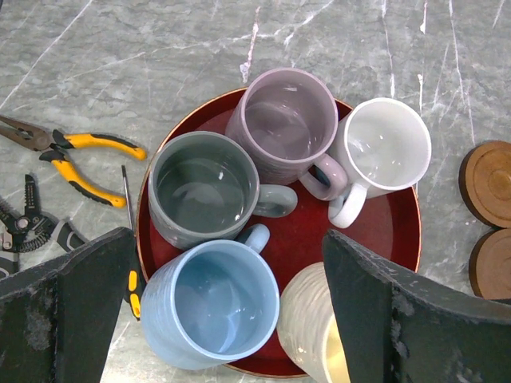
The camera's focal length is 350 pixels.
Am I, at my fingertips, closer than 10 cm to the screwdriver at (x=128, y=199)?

no

